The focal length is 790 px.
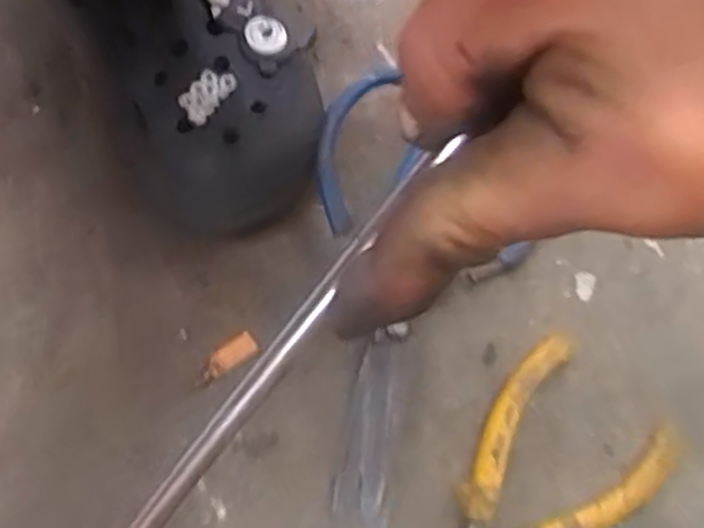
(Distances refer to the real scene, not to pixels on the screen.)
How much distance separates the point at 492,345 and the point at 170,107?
0.196m

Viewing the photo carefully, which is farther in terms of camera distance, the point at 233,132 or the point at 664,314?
the point at 664,314

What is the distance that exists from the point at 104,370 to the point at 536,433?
8.28 inches

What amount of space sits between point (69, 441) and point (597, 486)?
248mm

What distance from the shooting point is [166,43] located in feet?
1.231

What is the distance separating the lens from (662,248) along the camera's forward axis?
1.450 ft

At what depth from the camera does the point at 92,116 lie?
1.412 ft

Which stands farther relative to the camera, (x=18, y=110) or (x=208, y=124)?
(x=18, y=110)

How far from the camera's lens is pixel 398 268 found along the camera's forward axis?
0.165 meters

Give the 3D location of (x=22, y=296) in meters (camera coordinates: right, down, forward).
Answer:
(-0.169, 0.017, 0.385)

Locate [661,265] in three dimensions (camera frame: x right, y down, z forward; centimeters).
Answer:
(15.8, 0.2, 43.7)

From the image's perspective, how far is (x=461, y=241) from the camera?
0.505 ft

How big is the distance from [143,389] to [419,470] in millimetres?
137

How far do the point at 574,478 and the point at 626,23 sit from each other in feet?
0.971

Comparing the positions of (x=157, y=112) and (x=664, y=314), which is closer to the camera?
(x=157, y=112)

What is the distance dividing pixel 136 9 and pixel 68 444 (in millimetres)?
210

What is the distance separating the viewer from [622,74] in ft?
0.408

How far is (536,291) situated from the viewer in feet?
1.376

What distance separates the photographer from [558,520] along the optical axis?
35.9 centimetres

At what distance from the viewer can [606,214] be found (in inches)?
5.23

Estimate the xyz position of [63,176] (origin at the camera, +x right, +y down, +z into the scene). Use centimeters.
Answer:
(-15.8, -4.8, 41.6)
